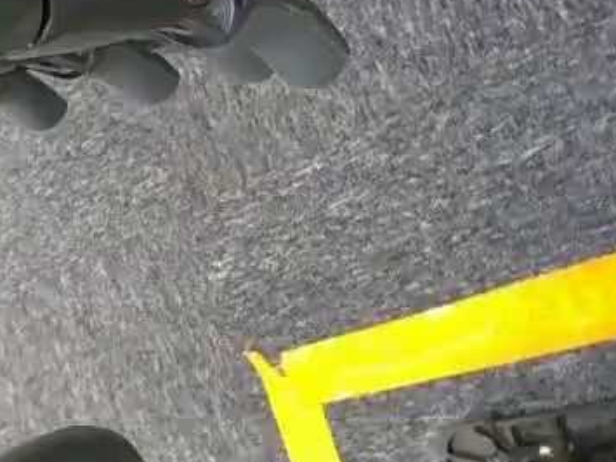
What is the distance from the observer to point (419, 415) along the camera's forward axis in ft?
2.26

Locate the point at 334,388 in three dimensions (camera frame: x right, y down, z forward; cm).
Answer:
(2.2, 15.1, 73.0)

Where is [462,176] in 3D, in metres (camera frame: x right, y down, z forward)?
(0.120, -0.044, 0.643)

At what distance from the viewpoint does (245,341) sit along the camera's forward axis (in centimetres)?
78.2

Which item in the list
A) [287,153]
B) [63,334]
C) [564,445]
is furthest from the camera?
[63,334]

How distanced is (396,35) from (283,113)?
128 mm

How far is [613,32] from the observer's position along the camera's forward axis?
0.58 m

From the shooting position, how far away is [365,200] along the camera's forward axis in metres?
0.69

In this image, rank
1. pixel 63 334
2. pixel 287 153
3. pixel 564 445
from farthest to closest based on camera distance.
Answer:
pixel 63 334 → pixel 287 153 → pixel 564 445

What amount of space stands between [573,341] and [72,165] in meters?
0.59

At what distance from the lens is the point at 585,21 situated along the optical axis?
58.8 centimetres

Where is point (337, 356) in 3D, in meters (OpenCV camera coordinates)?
(0.025, 0.120, 0.725)

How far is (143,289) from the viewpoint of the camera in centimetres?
85.6

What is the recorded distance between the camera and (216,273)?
31.23 inches

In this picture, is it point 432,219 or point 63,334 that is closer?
point 432,219

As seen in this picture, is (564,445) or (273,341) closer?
(564,445)

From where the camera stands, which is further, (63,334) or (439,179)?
(63,334)

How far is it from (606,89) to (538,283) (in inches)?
5.91

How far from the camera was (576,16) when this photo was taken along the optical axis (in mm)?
590

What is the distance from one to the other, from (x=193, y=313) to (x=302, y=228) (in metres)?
0.18

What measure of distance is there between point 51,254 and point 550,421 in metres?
0.63

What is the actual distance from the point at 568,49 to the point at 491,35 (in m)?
0.06

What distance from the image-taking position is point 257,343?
2.542ft
